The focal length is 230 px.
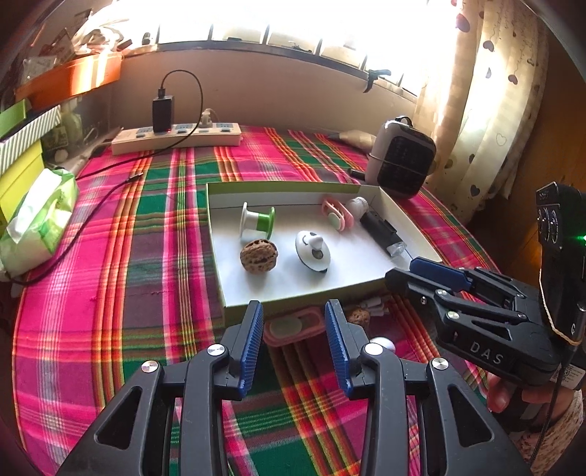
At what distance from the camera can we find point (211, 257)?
197 millimetres

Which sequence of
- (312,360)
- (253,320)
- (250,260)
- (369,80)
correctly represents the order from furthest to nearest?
(369,80) → (250,260) → (312,360) → (253,320)

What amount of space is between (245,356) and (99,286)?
0.168 metres

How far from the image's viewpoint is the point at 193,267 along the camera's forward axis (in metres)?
0.185

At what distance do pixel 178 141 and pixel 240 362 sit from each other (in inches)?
15.40

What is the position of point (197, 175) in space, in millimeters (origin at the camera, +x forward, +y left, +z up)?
(284, 133, 102)

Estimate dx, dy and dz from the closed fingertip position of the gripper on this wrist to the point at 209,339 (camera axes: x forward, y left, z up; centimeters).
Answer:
(1.6, 6.0, -3.1)

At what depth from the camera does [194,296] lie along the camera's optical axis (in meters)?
0.167

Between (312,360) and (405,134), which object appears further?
(405,134)

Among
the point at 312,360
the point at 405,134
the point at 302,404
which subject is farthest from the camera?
the point at 405,134

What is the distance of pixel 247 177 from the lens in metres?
0.305

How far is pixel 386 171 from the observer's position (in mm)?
341

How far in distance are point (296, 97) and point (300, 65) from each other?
0.093 meters

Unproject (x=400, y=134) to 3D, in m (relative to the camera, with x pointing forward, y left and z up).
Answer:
(0.297, -0.172, 0.183)

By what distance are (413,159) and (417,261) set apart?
23.8 cm

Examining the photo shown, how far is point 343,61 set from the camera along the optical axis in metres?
0.445

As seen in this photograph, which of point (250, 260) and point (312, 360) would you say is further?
point (250, 260)

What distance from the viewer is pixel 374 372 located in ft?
0.221

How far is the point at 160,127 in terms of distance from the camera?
12.45 inches

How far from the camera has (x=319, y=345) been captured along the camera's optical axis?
164 millimetres

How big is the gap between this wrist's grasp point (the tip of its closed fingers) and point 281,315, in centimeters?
2.4

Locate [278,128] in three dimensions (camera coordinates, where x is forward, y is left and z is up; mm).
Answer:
(539, 38, 321)

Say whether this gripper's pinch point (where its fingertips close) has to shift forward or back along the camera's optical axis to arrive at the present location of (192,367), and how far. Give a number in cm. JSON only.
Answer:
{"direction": "back", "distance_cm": 6.5}

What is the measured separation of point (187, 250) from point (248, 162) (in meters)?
0.198

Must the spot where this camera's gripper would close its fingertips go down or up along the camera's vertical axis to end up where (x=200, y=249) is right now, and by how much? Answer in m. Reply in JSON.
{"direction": "up", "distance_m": 0.035}

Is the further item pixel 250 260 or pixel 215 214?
pixel 215 214

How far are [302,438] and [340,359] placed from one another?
9.1cm
